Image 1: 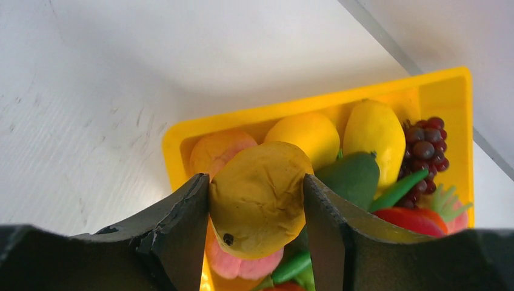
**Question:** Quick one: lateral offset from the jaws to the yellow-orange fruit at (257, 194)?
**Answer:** 0.002 metres to the right

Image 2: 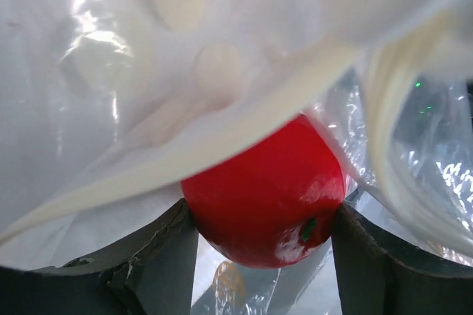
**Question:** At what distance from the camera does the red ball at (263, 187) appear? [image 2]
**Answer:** 0.110 metres

